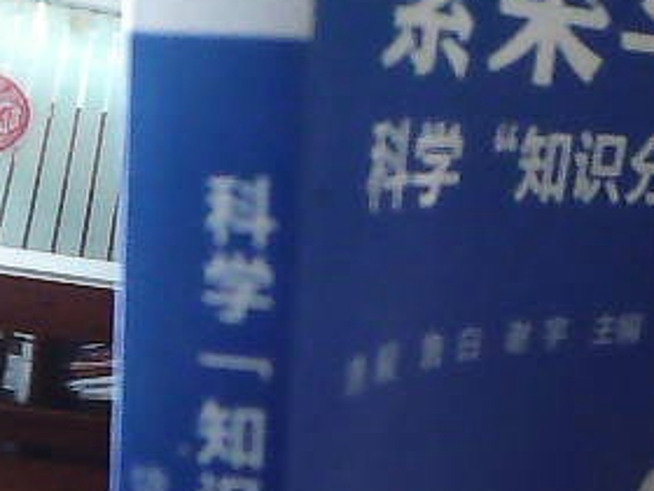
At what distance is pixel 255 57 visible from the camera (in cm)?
7.4

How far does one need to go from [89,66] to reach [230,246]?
2.63 meters

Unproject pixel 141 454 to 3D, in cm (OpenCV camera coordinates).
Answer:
(-1.4, 1.5, 7.8)

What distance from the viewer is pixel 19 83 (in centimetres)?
256.4

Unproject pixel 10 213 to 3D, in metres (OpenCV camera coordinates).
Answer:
(-0.733, -0.073, 2.440)

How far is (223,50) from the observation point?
0.07 meters

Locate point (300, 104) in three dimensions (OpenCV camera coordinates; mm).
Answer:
(-2, -10, 74)

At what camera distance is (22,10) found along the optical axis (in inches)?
103.85

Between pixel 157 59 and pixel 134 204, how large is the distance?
0.034ft

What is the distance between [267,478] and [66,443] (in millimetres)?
2909

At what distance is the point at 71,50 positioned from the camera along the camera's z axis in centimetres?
261.7

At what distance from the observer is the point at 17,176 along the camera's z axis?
2.48 metres

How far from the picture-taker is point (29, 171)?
2482mm

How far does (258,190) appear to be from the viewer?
75 mm

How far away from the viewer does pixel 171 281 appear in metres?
0.08

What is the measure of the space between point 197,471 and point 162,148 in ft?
0.08
